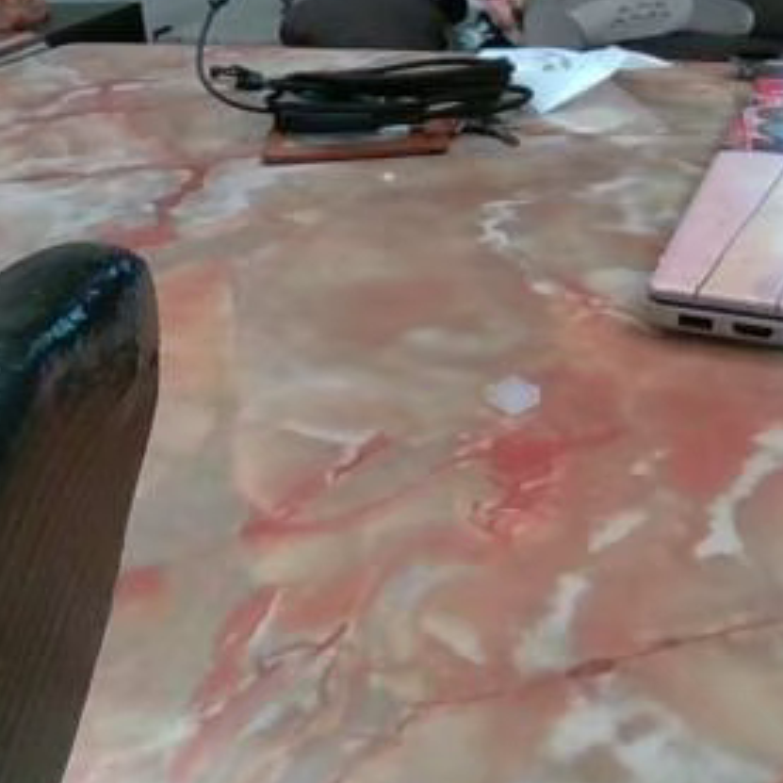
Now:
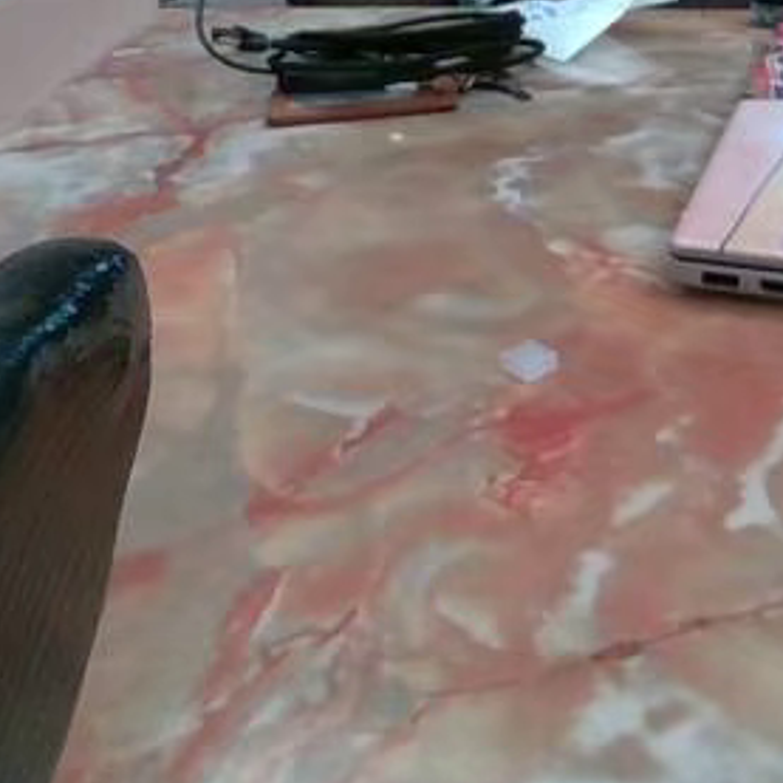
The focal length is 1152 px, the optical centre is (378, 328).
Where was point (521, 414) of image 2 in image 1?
[504, 445]
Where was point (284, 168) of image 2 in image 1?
[279, 204]
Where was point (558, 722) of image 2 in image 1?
[534, 731]
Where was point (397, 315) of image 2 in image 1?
[387, 348]
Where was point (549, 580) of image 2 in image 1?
[528, 601]
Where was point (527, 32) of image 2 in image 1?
[516, 79]
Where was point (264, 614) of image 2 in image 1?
[259, 628]
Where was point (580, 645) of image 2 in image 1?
[557, 662]
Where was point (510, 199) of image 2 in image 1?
[497, 240]
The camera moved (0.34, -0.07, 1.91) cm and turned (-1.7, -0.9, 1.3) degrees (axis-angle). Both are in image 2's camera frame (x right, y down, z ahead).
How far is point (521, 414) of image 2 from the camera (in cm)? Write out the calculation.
In image 1: (504, 445)
Lens distortion: small
With the camera's turn undone = (504, 445) rotated by (1.7, 0.9, -1.3) degrees = (524, 408)
Shift in y = 408 − 414 = -6 px, too small to triangulate
Depth ≈ 34.9 cm
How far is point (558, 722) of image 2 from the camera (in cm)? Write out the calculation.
In image 1: (534, 731)
Lens distortion: small
With the camera's turn undone = (534, 731) rotated by (1.7, 0.9, -1.3) degrees = (560, 690)
Shift in y = 690 − 722 = -32 px
Pixels from centre = 690 − 328 = 362 px
Depth = (focal length × move down − pixels from centre × move ahead) ÷ shift = (1152 × (-0.07) − 362 × 1.91) ÷ (-32) = (-80.64 − 691.42) ÷ (-32) = -772.06 ÷ (-32) = 24.1 cm
